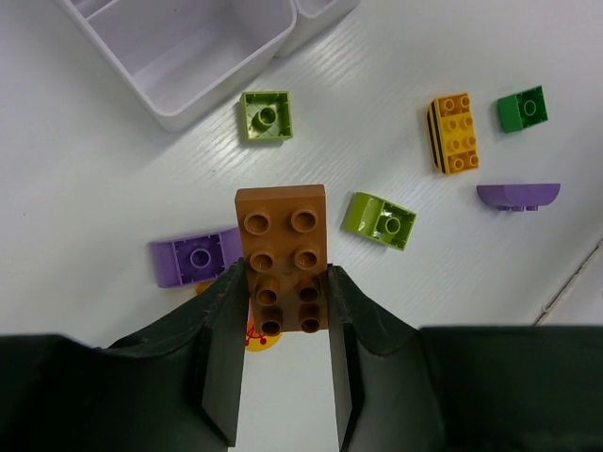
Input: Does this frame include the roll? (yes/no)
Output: no
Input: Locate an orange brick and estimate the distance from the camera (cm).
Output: x=281, y=247, 13.6 centimeters
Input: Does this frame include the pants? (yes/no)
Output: no
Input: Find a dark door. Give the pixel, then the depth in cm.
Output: not in this picture
